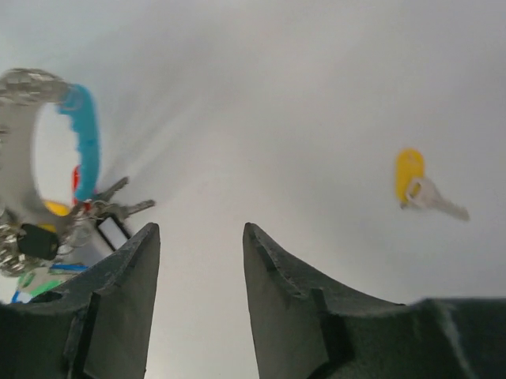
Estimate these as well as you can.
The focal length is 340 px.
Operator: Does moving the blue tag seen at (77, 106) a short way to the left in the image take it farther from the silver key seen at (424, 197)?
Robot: Yes.
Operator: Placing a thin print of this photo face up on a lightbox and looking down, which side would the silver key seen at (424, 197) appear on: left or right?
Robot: Right.
